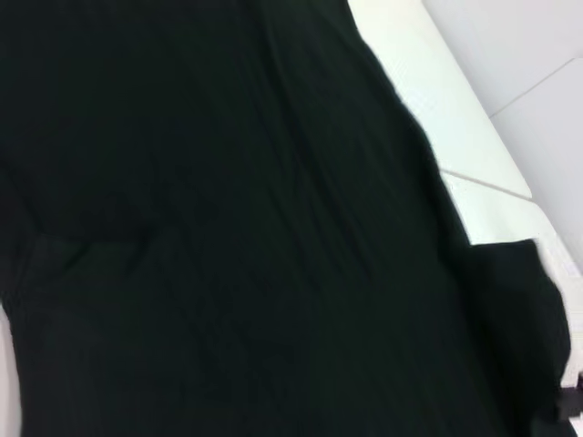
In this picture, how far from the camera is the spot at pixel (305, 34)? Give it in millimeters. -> 587 millimeters, roughly.
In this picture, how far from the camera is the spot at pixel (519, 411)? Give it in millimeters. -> 471 millimeters, roughly.
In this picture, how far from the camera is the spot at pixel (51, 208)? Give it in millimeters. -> 266 millimeters, roughly.
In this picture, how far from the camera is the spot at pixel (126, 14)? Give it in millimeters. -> 391 millimeters, roughly.
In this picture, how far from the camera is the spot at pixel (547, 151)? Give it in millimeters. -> 904 millimeters, roughly.
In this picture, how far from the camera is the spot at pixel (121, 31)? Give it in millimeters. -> 377 millimeters, roughly.
